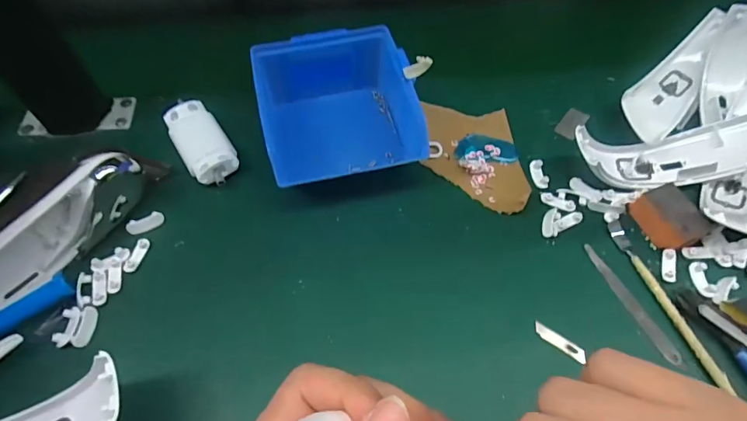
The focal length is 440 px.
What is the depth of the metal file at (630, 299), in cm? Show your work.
Opposite edges: (583, 247), (682, 367)
Real span: about 11.4 cm
Span in pixels = sqrt((682 - 583)^2 + (367 - 247)^2) = 156 px
Distance from the camera = focal length * real span / span in pixels = 440 * 11.4 / 156 = 32.2 cm
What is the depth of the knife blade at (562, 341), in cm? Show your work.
Opposite edges: (535, 326), (586, 359)
Real span: about 4.2 cm
Span in pixels = sqrt((586 - 535)^2 + (359 - 326)^2) = 61 px
Distance from the camera = focal length * real span / span in pixels = 440 * 4.2 / 61 = 30.3 cm
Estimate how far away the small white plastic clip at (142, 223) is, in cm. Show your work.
Opposite edges: (126, 231), (164, 216)
Real span: about 3.2 cm
Span in pixels = sqrt((164 - 126)^2 + (231 - 216)^2) = 41 px
Distance from the camera = focal length * real span / span in pixels = 440 * 3.2 / 41 = 34.3 cm
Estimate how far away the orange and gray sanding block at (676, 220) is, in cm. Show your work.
Opposite edges: (648, 190), (690, 245)
Real span: about 5.3 cm
Span in pixels = sqrt((690 - 648)^2 + (245 - 190)^2) = 69 px
Distance from the camera = focal length * real span / span in pixels = 440 * 5.3 / 69 = 33.8 cm
